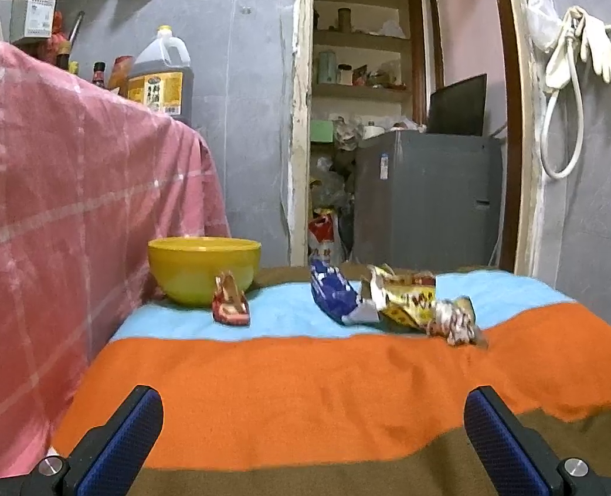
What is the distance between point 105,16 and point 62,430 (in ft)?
3.521

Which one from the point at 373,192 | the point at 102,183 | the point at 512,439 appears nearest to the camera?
the point at 512,439

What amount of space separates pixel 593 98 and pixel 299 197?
93.7cm

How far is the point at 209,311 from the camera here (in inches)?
14.81

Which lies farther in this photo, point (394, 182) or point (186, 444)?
point (394, 182)

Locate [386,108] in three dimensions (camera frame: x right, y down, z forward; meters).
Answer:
(0.510, -0.901, 2.137)

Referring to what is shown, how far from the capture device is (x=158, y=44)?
62.8 cm

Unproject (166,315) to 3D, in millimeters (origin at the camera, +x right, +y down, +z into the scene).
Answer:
(-146, 69, 354)

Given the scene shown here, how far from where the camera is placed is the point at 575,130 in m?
0.829

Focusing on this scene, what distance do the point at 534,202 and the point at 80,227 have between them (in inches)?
44.59

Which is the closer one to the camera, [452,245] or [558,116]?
[558,116]

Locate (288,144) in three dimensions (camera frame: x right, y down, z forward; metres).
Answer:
(-0.042, -0.260, 0.876)

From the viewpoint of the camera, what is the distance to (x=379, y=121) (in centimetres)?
214.5

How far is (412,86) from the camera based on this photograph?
82.17 inches

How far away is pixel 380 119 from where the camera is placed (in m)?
2.146

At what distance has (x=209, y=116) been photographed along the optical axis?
2.772 ft

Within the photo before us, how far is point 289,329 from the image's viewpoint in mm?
334

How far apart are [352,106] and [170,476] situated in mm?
2263

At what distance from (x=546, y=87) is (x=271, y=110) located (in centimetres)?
76.4

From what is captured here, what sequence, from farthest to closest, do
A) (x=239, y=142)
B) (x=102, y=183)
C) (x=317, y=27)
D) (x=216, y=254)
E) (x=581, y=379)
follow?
(x=317, y=27)
(x=239, y=142)
(x=216, y=254)
(x=102, y=183)
(x=581, y=379)

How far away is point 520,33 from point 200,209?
3.706 feet

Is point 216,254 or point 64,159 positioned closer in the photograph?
point 64,159

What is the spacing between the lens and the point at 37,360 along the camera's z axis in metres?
0.198
